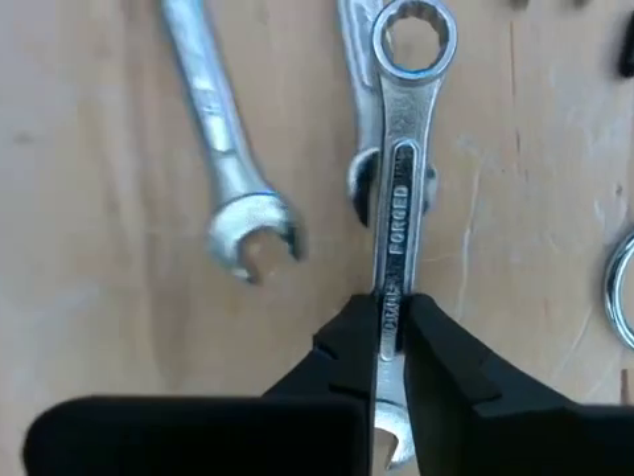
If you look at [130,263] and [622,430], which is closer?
[622,430]

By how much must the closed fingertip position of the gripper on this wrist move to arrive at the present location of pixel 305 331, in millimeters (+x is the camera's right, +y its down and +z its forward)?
(-17, 5, 8)

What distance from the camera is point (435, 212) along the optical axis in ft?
0.359

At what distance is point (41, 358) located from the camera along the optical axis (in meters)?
0.123

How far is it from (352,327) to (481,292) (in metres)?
0.047

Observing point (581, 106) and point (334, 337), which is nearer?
point (334, 337)

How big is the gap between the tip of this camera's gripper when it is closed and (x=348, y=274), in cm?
1.3

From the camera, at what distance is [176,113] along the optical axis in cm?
11.0

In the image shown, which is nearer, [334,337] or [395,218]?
[334,337]

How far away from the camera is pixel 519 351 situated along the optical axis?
11.4 centimetres

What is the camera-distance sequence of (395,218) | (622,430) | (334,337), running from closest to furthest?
(622,430) < (334,337) < (395,218)

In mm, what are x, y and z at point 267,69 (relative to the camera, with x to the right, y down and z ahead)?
(-12, -42, 107)

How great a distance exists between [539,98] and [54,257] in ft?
0.437

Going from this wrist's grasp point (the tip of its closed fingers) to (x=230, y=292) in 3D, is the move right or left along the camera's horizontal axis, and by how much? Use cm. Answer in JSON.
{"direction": "left", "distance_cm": 3.8}

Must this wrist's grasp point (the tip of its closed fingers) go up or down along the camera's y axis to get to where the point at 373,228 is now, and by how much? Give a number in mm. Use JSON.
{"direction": "up", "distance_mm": 23}

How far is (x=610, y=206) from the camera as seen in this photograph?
10.6 centimetres

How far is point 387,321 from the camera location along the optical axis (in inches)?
3.60

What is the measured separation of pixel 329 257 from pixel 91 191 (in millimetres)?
65

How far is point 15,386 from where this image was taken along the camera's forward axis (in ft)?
0.411

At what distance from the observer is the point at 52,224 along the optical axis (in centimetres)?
11.7

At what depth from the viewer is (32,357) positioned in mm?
124

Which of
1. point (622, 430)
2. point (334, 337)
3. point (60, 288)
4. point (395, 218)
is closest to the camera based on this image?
point (622, 430)

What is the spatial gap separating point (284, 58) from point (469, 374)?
0.084 m

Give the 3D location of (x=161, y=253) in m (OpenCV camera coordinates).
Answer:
(-0.041, 0.004, 0.116)

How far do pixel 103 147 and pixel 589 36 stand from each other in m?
0.125

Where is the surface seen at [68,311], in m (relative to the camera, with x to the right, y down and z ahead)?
(-0.069, 0.020, 0.121)
